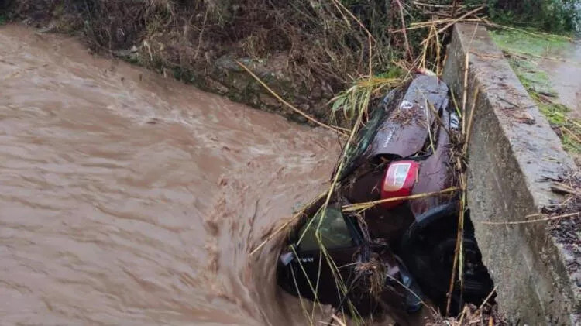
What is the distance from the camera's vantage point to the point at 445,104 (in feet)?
13.6

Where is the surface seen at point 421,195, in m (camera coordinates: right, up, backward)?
(0.73, -0.18, -3.29)

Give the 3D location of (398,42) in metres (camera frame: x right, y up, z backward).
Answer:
(1.21, 1.35, -6.64)

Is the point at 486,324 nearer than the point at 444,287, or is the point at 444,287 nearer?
the point at 486,324

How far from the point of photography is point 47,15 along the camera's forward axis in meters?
8.26

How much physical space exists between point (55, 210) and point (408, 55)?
12.9ft

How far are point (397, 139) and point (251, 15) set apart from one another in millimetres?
4165

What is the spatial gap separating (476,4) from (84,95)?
4355 mm

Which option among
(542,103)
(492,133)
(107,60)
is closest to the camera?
(492,133)

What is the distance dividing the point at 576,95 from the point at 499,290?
1.99m

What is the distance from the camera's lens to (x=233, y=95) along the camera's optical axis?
723 centimetres

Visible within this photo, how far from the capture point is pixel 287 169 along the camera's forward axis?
586 cm

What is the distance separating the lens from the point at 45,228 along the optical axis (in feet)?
14.0

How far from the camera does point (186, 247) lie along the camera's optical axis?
438cm

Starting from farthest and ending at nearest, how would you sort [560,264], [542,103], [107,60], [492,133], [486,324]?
[107,60] → [542,103] → [492,133] → [486,324] → [560,264]

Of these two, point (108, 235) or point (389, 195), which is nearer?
point (389, 195)

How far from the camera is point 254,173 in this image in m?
5.68

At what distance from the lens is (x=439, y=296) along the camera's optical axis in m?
3.47

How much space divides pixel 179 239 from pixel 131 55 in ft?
12.8

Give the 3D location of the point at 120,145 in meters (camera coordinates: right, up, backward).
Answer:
(-1.62, 0.16, -5.64)

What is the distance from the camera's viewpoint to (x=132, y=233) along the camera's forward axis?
4.41 meters

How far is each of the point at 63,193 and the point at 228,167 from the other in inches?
62.1

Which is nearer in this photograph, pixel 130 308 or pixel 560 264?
pixel 560 264
